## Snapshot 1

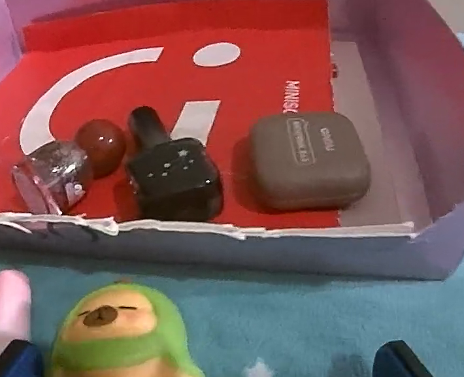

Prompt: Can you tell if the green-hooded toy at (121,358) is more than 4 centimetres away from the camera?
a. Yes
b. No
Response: a

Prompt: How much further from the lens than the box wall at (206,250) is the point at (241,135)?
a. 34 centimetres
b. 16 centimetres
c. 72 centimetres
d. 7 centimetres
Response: d

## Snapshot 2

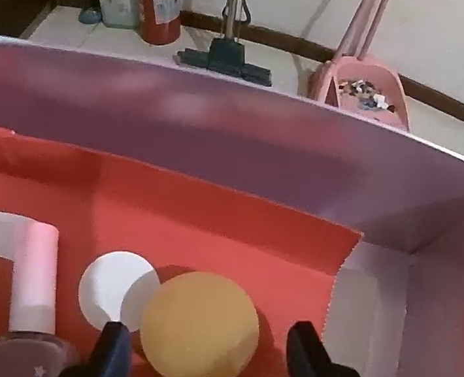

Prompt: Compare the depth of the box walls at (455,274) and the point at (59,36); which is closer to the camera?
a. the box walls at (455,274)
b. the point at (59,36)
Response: a

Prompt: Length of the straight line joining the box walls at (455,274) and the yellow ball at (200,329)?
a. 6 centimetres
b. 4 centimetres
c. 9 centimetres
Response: c

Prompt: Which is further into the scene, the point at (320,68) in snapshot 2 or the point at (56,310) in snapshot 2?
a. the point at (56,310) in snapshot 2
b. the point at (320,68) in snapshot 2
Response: b

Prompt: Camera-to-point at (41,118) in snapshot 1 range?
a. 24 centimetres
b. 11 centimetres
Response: a

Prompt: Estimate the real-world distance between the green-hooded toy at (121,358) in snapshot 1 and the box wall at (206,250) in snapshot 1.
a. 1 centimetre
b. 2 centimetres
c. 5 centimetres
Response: c

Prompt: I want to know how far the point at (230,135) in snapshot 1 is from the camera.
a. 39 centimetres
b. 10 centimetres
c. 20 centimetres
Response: c

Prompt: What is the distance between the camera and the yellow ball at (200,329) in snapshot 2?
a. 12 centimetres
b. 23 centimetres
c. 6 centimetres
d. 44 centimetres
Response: a

